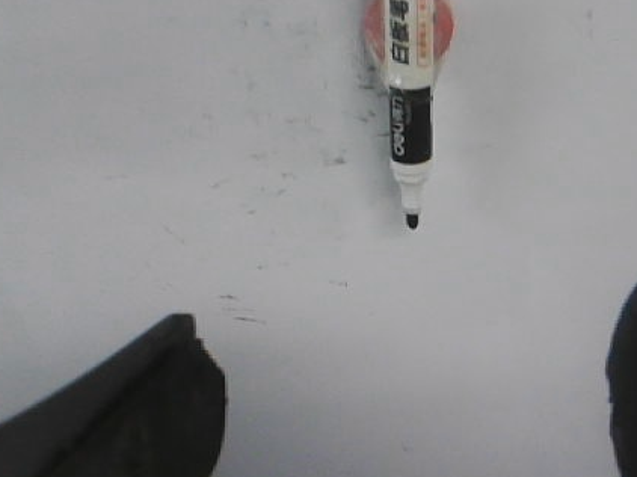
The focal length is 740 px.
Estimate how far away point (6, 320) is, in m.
0.318
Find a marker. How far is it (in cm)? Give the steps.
Location: (408, 21)
Edges: (370, 50), (446, 50)
Apparent span = 446 - 370 = 76 px
Physical span: about 2.5 cm
Depth = focal length * physical span / apparent span = 740 * 2.5 / 76 = 24.3 cm
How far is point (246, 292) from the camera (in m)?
0.309
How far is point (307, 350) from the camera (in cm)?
32.5
